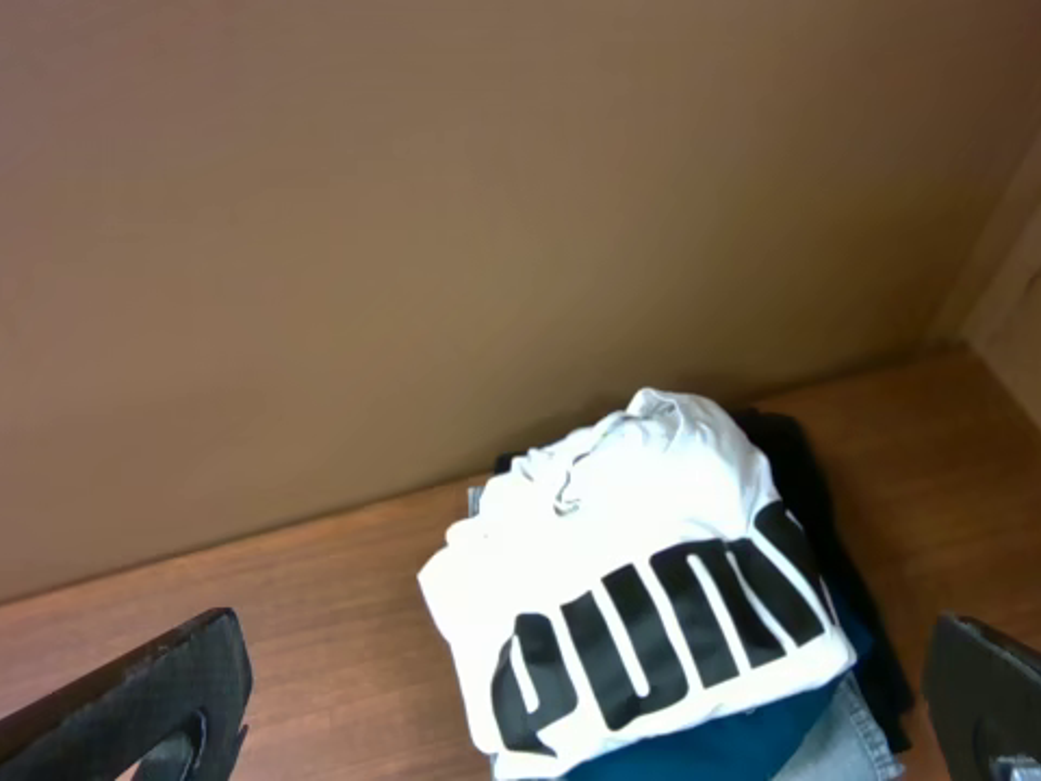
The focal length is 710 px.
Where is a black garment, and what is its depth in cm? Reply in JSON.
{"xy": [773, 432], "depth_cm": 59.4}
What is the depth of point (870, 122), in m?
0.430
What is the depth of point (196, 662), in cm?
8.2
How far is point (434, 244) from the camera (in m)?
0.415
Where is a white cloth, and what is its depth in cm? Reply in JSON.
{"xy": [647, 484], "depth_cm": 45.0}
